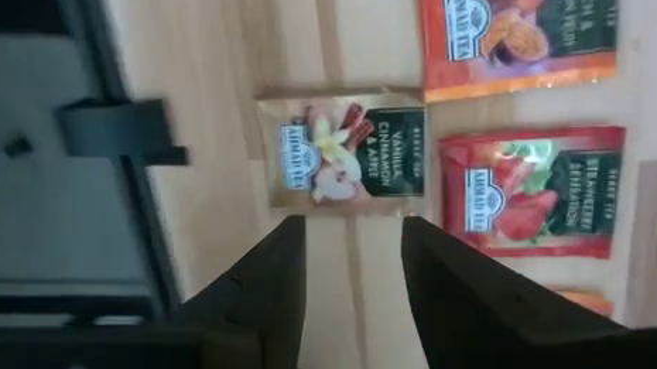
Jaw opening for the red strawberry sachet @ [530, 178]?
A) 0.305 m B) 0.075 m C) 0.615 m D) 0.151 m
B
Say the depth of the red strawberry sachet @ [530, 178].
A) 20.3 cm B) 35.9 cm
A
